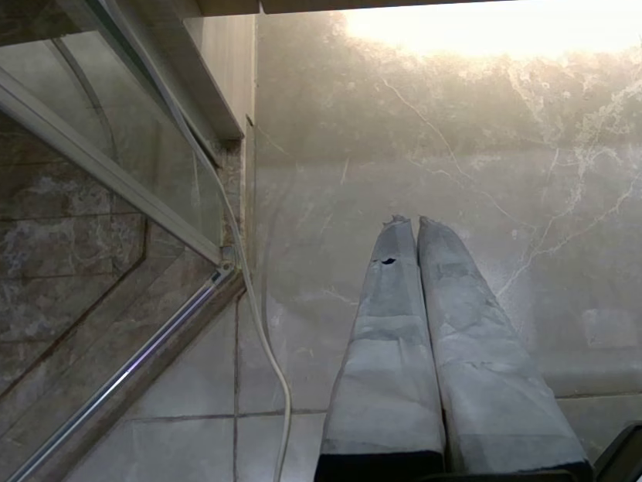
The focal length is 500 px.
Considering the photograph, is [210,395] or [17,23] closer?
[17,23]

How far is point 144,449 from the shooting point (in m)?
0.577

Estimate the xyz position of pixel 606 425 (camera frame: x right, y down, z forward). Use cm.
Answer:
(32.3, 21.0, 53.3)

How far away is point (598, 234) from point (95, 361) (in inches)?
24.11

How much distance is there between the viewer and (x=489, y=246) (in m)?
0.607

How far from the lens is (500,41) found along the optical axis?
2.239 ft

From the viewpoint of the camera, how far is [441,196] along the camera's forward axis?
2.070 ft

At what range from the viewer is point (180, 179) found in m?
0.497

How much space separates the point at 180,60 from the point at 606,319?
0.544m

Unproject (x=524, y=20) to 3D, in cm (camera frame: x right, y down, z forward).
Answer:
(28.5, -30.7, 68.8)

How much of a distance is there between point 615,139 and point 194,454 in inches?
25.44

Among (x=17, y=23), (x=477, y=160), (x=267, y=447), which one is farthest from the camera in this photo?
(x=477, y=160)

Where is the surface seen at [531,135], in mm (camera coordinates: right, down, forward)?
(276, -138, 642)

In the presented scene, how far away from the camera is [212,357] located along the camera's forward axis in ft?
1.964

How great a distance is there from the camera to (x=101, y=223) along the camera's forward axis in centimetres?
64.2

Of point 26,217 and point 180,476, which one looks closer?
point 180,476

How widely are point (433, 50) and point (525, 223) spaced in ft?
0.885

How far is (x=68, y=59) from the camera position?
340 mm

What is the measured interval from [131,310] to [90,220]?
13.3 cm

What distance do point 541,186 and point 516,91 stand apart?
137mm

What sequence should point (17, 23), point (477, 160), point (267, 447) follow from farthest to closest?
point (477, 160) → point (267, 447) → point (17, 23)

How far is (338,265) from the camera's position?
61.9 cm
